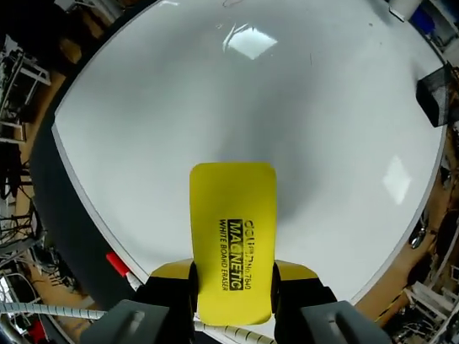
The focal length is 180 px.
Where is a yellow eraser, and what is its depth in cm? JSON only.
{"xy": [232, 194], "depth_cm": 9.1}
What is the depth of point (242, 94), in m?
0.167
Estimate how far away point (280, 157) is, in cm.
16.5
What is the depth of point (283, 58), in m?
0.163
